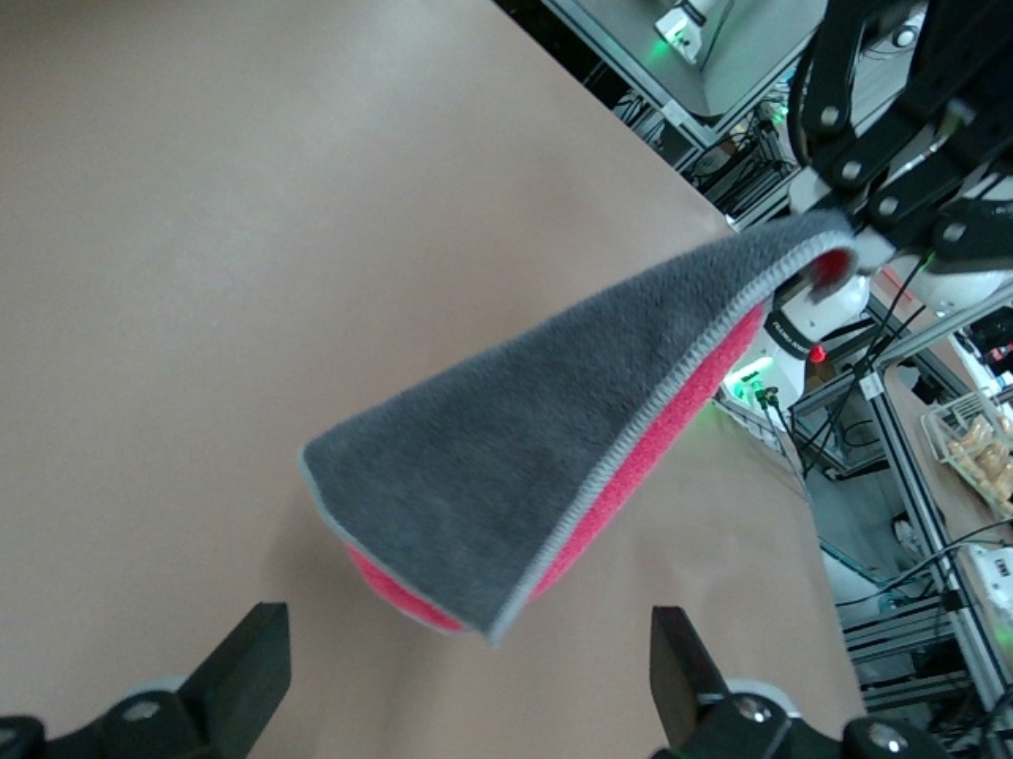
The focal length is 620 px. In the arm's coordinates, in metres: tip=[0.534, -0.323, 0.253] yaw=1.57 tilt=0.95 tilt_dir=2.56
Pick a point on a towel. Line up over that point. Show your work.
Towel: pixel (466, 490)
Spot straight below the gripper: (209, 740)
Offset right in the picture: about 0.041 m
Offset up in the picture: about 0.082 m
Picture right, in the arm's axes = (cos(yaw), sin(yaw)) = (cos(1.57), sin(1.57)) = (0.001, 1.000)
Picture up, in the arm's axes = (-sin(yaw), cos(yaw)) = (-1.000, 0.001)
Move = offset right * picture right + offset up * picture up = 0.041 * (0.001, 1.000) + 0.082 * (-1.000, 0.001) = (-0.082, 0.041) m
Goal = tip + move = (0.534, -0.323) + (-0.082, 0.041) = (0.452, -0.282) m
Distance to move = sqrt((-0.082)^2 + 0.041^2) = 0.092 m
Lined up before the move (within 0.02 m)? 0.092 >= 0.02, so no
